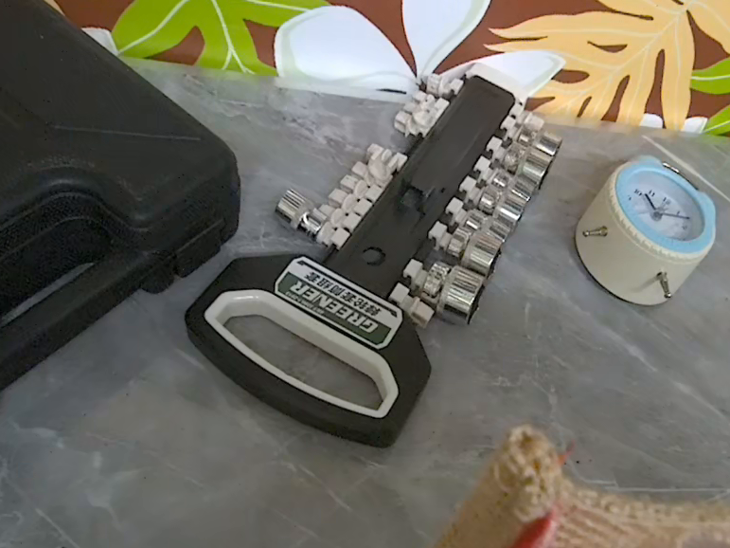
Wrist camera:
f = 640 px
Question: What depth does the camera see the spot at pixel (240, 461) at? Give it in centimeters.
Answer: 32.9

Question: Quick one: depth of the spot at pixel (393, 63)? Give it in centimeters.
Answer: 53.2

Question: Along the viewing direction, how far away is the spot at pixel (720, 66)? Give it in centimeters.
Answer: 54.4

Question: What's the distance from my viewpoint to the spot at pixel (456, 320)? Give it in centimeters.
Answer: 38.9

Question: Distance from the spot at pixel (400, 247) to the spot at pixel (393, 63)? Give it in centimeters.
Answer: 18.7

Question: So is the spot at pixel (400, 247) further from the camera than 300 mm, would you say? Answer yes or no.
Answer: yes

